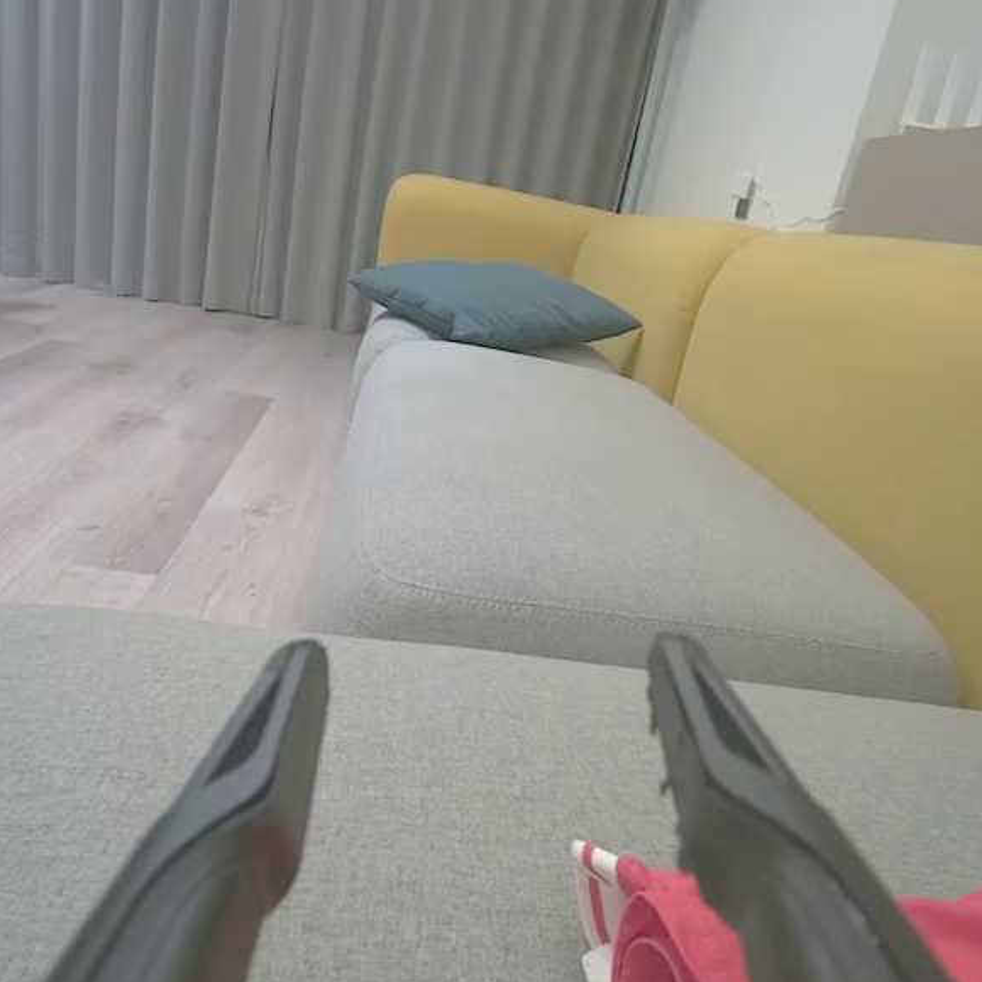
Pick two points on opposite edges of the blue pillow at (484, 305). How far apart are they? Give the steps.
Physical size ≈ 56.0 cm
Edges: (374, 300), (627, 312)
Apparent size = sqrt((627 - 374)^2 + (312 - 300)^2) = 253 px
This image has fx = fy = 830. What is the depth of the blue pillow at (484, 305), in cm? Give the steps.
Depth = focal length * physical size / apparent size = 830 * 56.0 / 253 = 183.7 cm
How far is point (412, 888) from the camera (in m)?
0.293
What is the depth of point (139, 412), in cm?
203.5
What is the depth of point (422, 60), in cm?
329.5
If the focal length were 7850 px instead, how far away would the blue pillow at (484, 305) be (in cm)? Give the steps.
Depth = focal length * physical size / apparent size = 7850 * 56.0 / 253 = 1737.5 cm
